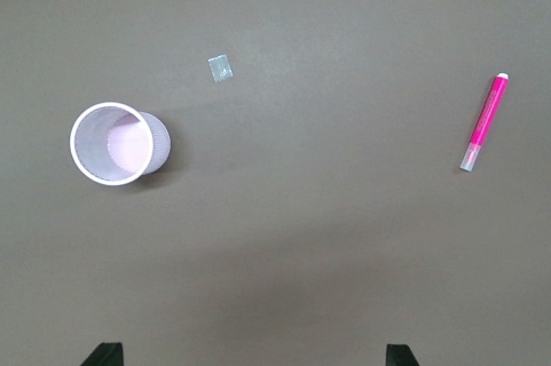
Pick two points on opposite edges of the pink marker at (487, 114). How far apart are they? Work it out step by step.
Physical size ≈ 13.1 cm
Edges: (465, 170), (504, 73)
Apparent size = √((504 − 465)² + (170 − 73)²) = 105 px
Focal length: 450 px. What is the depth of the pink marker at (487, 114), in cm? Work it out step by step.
Depth = focal length × physical size / apparent size = 450 × 13.1 / 105 = 56.1 cm
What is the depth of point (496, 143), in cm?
58.0
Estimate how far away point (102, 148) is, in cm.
55.4
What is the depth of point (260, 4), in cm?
55.3
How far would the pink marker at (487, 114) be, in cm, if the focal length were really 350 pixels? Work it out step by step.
Depth = focal length × physical size / apparent size = 350 × 13.1 / 105 = 43.7 cm
